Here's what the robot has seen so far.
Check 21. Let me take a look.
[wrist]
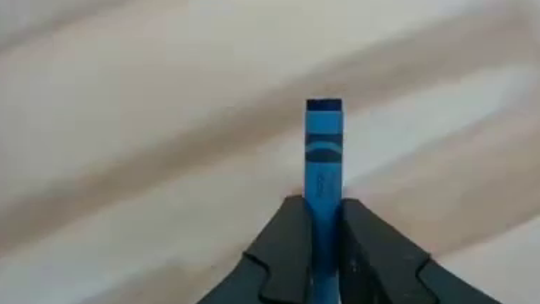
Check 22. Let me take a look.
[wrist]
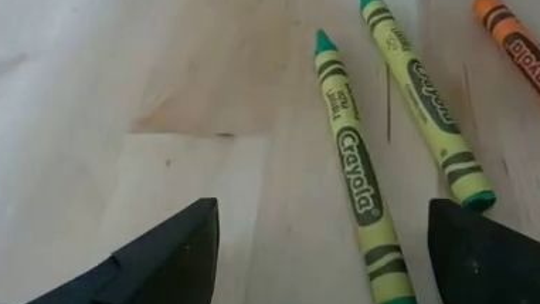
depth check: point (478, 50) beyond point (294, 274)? Yes
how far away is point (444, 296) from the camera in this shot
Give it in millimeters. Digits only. 96
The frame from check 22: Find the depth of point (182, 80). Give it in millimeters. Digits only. 149
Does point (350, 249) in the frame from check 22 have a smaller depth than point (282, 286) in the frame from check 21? No
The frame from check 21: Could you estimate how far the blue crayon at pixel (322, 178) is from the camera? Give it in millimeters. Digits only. 97
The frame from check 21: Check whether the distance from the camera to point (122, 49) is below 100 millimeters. No
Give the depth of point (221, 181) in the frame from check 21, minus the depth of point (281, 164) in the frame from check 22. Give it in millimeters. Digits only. 46
